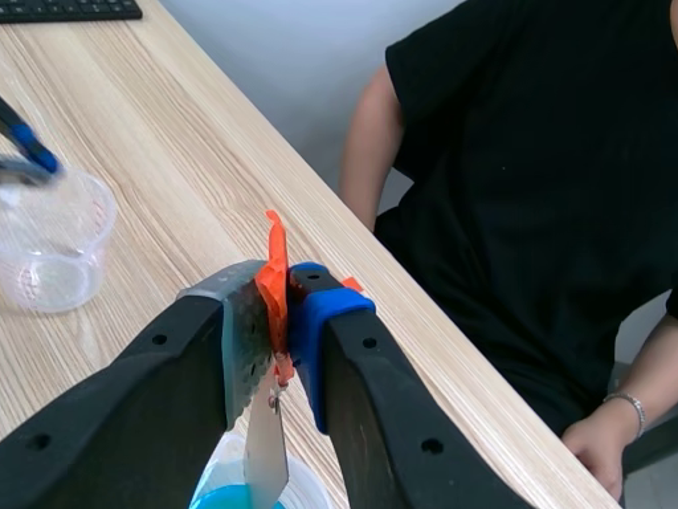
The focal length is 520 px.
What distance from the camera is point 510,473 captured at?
449mm

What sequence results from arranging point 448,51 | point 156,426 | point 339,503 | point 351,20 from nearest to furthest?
1. point 156,426
2. point 339,503
3. point 448,51
4. point 351,20

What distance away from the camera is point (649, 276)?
0.632m

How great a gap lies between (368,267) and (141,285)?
0.230 m

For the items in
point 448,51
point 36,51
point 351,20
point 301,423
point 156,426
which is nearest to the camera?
point 156,426

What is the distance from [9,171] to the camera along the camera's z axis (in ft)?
0.905

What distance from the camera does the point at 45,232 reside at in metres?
0.440

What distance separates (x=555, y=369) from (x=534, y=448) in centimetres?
25.8

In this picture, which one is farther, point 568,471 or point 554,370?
point 554,370

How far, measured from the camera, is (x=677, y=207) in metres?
0.590

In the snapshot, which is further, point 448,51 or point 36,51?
point 448,51

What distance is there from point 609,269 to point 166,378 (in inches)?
26.17

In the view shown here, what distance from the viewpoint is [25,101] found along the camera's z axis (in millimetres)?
545

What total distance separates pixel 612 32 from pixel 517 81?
0.359 feet

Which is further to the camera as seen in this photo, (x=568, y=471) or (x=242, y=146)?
(x=242, y=146)

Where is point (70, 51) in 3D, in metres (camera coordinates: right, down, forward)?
(-0.323, -0.245, 0.620)

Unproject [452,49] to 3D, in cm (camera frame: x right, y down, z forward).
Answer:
(14.7, -26.6, 68.3)

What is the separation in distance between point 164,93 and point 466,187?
0.399 meters

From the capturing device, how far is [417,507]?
0.185ft

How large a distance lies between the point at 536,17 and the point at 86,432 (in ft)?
2.240

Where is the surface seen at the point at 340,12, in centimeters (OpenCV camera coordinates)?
(0.3, -38.7, 83.8)

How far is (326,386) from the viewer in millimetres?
104

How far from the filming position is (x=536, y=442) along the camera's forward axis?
1.572 ft
